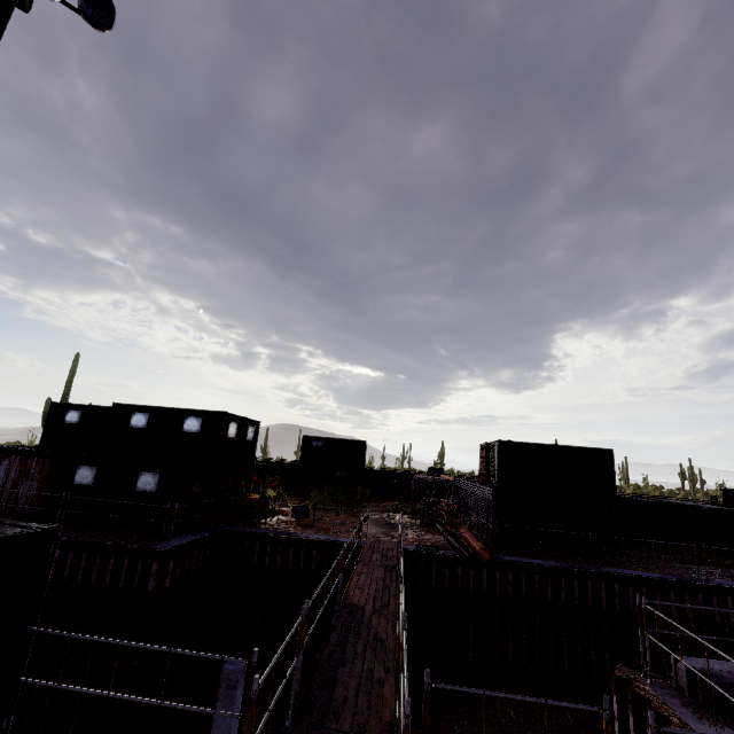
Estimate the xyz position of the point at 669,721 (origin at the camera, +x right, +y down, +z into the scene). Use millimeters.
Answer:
(4693, 5512, 5699)

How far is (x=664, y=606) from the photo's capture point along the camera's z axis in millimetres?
14117

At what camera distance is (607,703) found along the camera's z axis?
3697 mm

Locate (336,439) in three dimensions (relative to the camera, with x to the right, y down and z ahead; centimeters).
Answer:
(-286, 686, 3459)

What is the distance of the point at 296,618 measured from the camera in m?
15.0

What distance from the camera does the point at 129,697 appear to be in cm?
402

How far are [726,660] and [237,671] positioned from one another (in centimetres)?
1747

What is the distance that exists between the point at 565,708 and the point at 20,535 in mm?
17568

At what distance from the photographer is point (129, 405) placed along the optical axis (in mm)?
18875

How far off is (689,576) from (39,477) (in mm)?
27732

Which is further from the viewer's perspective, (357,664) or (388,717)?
(357,664)

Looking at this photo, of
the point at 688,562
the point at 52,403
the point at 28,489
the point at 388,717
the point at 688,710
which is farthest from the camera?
the point at 52,403

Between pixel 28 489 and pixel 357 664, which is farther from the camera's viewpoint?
pixel 28 489

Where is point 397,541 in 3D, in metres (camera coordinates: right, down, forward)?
(1.37, 7.89, 16.55)

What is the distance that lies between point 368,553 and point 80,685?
9793mm

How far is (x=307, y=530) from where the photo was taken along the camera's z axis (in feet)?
56.6

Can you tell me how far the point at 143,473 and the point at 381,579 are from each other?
1091 centimetres

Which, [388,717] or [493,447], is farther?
[493,447]

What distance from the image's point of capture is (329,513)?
23.2 m

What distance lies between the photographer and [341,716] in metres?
5.10

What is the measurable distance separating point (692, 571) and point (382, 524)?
14.1 metres

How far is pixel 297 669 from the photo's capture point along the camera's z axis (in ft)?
16.7

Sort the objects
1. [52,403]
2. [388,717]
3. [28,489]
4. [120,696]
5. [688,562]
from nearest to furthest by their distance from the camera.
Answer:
[120,696] → [388,717] → [28,489] → [688,562] → [52,403]
